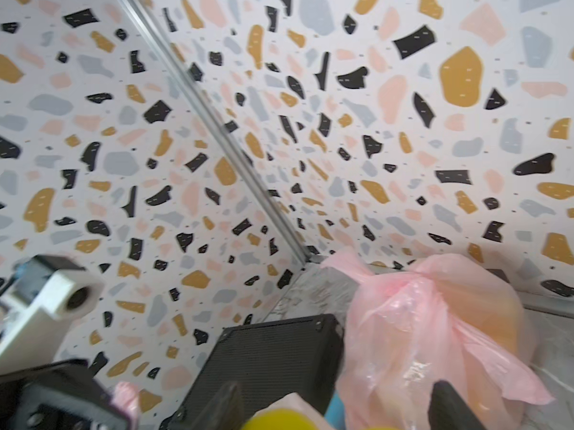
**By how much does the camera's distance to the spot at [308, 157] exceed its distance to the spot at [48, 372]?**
around 0.392 metres

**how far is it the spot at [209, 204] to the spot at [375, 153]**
around 0.449 metres

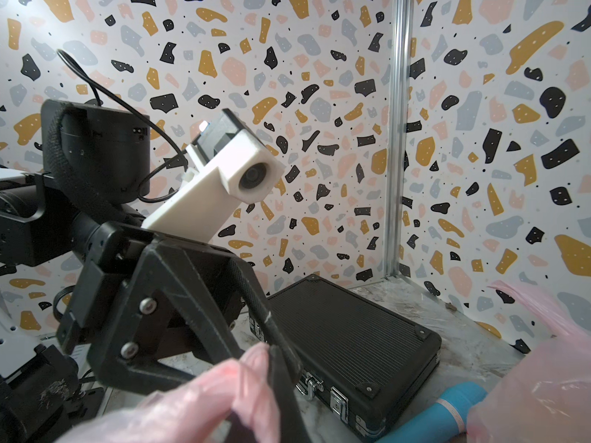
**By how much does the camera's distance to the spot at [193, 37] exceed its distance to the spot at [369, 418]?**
around 0.200 metres

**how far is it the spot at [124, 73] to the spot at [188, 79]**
around 0.133 metres

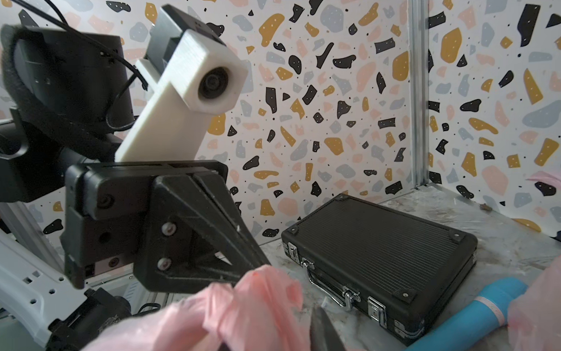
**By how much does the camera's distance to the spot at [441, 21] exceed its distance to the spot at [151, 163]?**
around 0.423 metres

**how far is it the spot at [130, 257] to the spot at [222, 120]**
around 0.501 metres

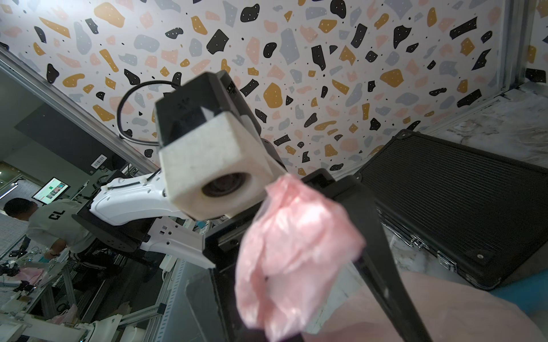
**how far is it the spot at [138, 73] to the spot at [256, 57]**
around 0.318 metres

